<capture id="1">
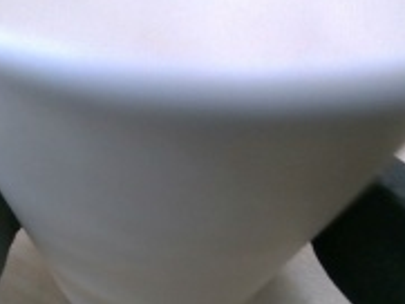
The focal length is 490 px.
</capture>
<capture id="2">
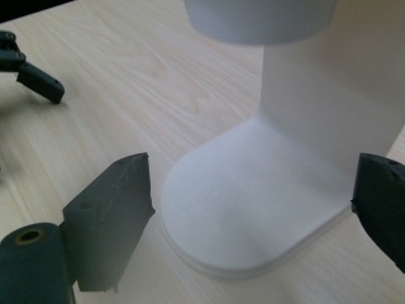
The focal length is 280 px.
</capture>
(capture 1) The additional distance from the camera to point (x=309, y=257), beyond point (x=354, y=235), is 1.6 inches.
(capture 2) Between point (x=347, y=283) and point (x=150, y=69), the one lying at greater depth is point (x=150, y=69).
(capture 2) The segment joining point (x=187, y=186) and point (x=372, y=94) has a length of 5.1 inches.
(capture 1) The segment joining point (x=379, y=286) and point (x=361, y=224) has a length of 0.4 inches.
